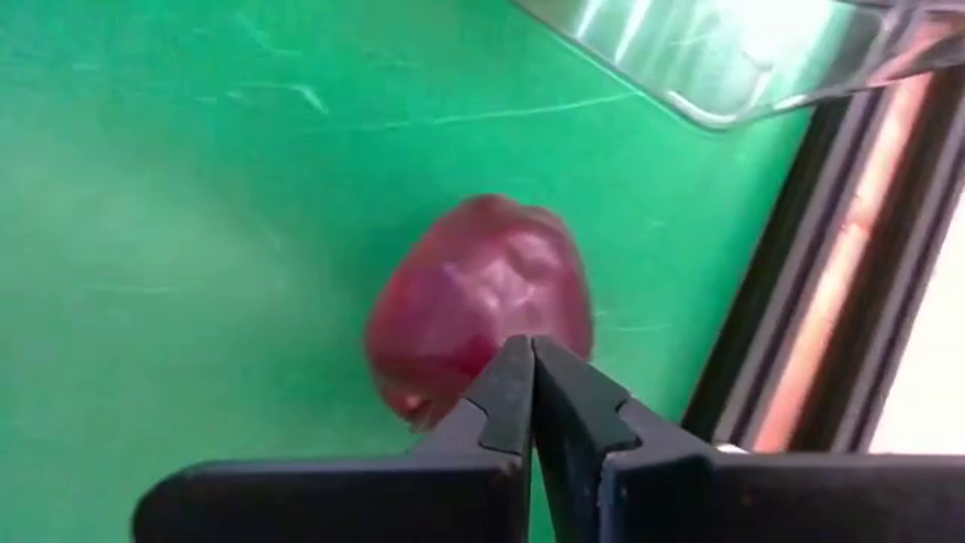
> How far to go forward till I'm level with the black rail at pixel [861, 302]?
10.4 centimeters.
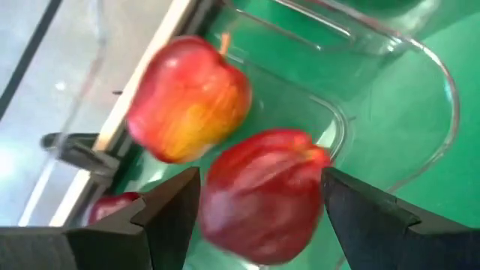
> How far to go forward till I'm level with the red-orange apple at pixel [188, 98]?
4.0 centimeters.
